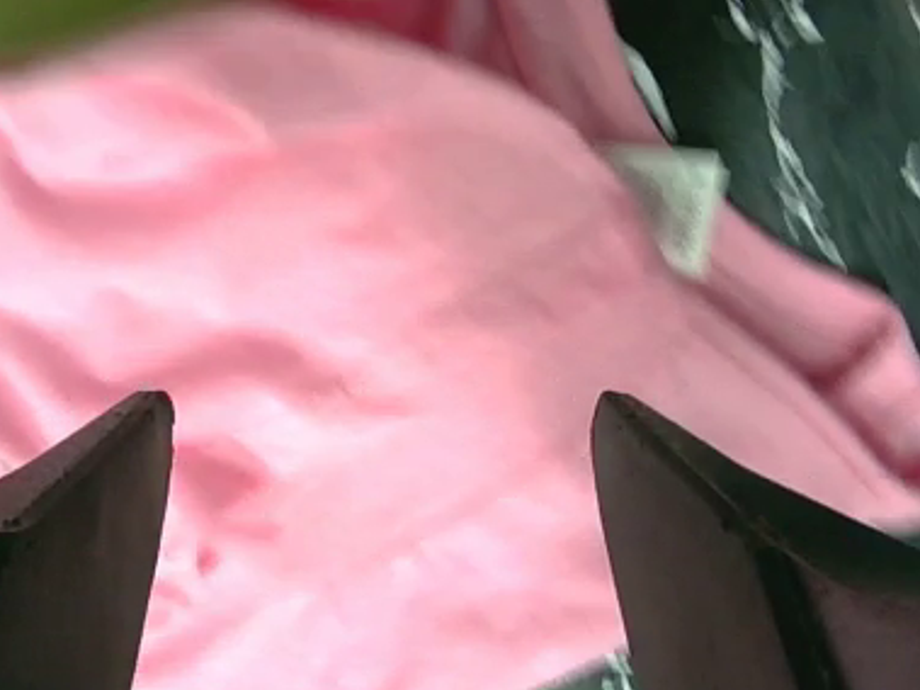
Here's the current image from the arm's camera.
Question: what's the forward distance to the white care label located at x=676, y=181 from the fingertips along the gripper's pointing direction
Answer: 9.2 cm

Question: Give the lateral move that would center the gripper on the white care label located at x=676, y=181.
Answer: Right: 7.3 cm

Question: How close are the fingertips to the pink cloth located at x=324, y=229, distance-wise?
Answer: 11.5 cm

